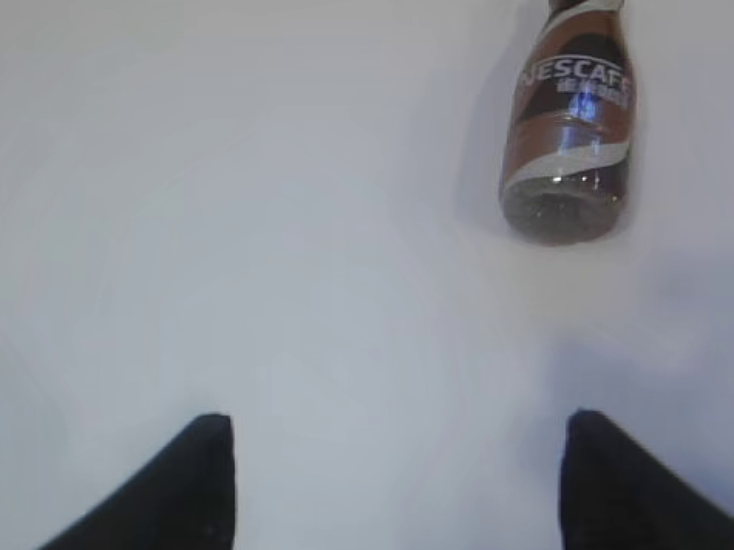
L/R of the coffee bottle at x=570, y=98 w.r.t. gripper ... right
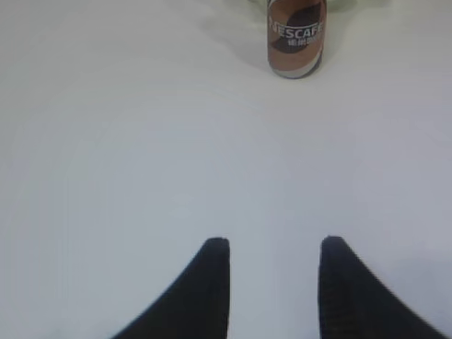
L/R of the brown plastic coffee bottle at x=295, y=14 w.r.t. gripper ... right
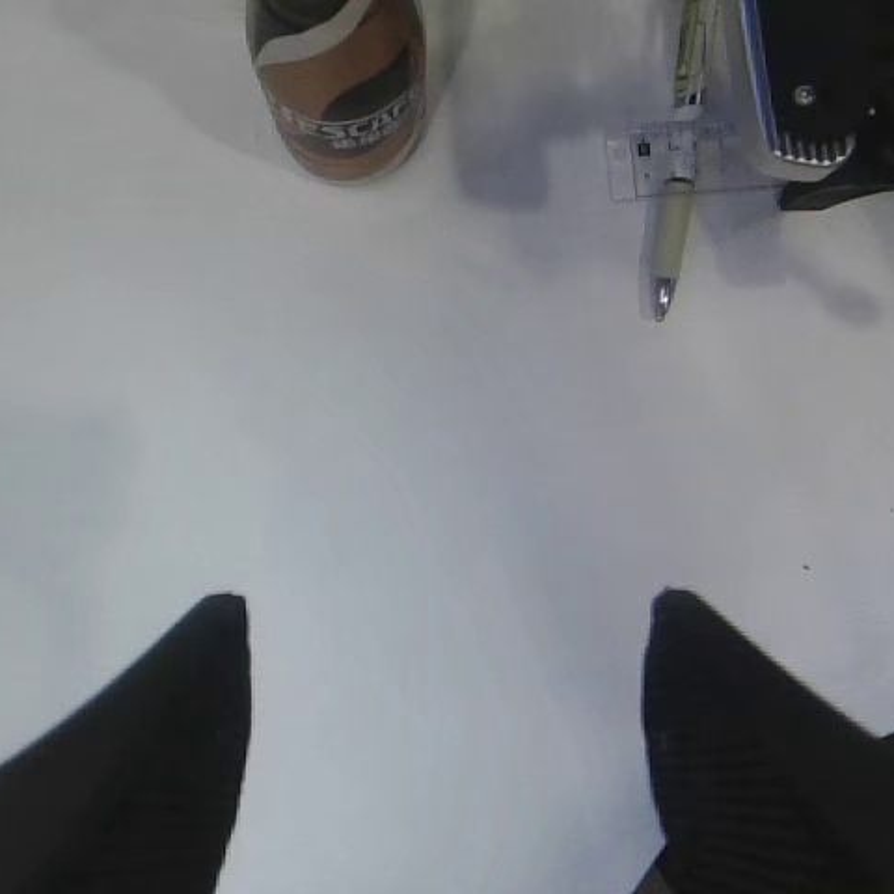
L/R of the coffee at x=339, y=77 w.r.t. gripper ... left
